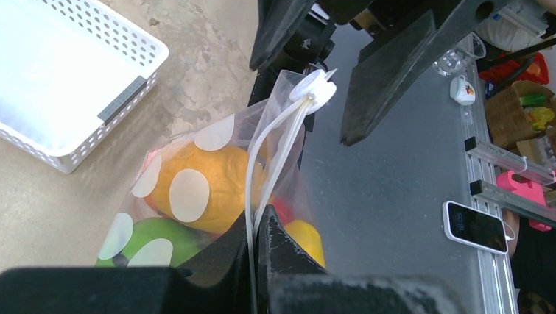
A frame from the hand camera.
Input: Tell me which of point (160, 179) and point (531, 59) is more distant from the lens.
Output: point (531, 59)
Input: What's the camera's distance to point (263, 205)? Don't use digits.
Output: thirteen centimetres
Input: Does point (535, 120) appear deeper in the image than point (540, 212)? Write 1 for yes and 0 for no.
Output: 1
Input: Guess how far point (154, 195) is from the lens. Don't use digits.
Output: eighteen centimetres
